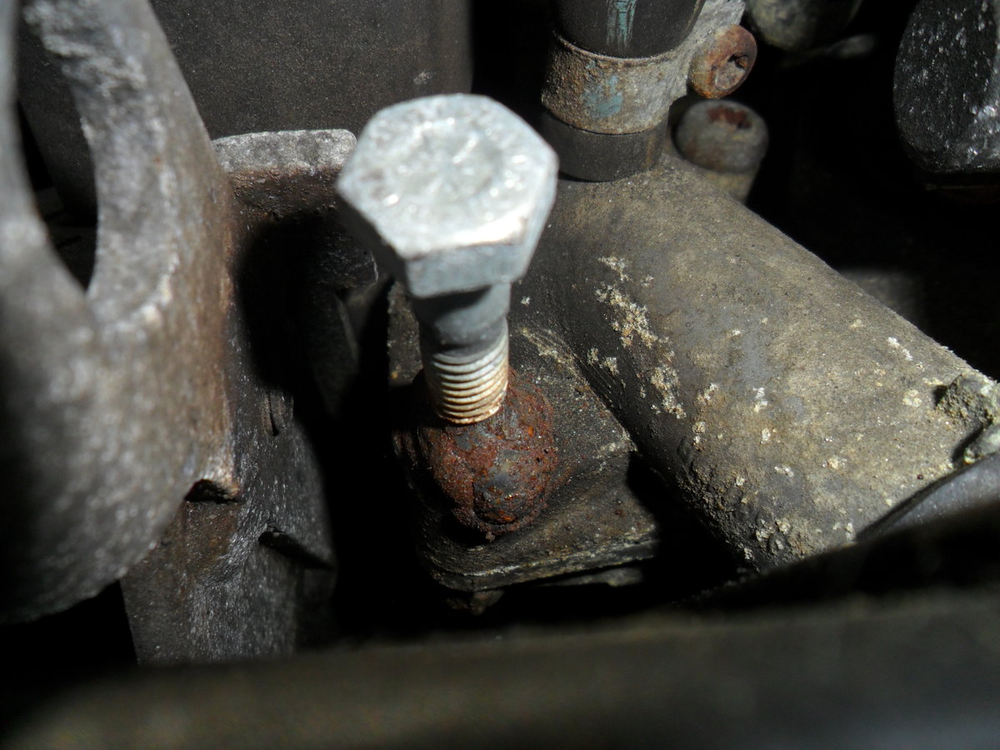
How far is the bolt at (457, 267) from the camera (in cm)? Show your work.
Edges: (374, 116), (503, 402)
Actual size ≈ 2.7 cm
Size in pixels = sqrt((503 - 374)^2 + (402 - 116)^2) = 314 px
Focal length ≈ 780 px
Distance from the camera = focal length * actual size / size in pixels = 780 * 2.7 / 314 = 6.7 cm
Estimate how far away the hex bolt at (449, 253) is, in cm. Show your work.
Edges: (372, 116), (501, 404)
Actual size ≈ 2.7 cm
Size in pixels = sqrt((501 - 372)^2 + (404 - 116)^2) = 316 px
Distance from the camera = focal length * actual size / size in pixels = 780 * 2.7 / 316 = 6.7 cm
